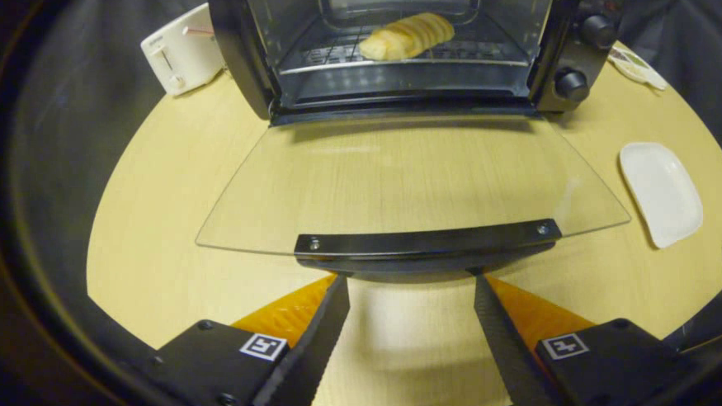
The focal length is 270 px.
Tell me the distance between the camera and the surface at [307, 38]. Roughly is fine. Use a full sentence.

The surface at [307, 38] appears at a camera distance of 27 cm.

Tell me the distance between the camera and the surface at [332, 263]. Roughly is fine. Use a full sentence.

By my estimate, the surface at [332, 263] is 14 cm from the camera.

Estimate the distance from the camera to the surface at [531, 81]. Roughly is fine. Use a full sentence.

The distance between the camera and the surface at [531, 81] comes out to 18 cm.

So which is further, the surface at [579, 345] or the surface at [294, 16]? Use a full sentence.

For the surface at [579, 345] versus the surface at [294, 16], the deeper object is the surface at [294, 16].

how far away is the surface at [226, 276] from the camera in this shot
Roughly is fine. Use a full sentence.

The depth of the surface at [226, 276] is 21 cm.

distance camera the surface at [308, 341]
Roughly is fine. Use a full sentence.

The surface at [308, 341] appears at a camera distance of 9 cm.

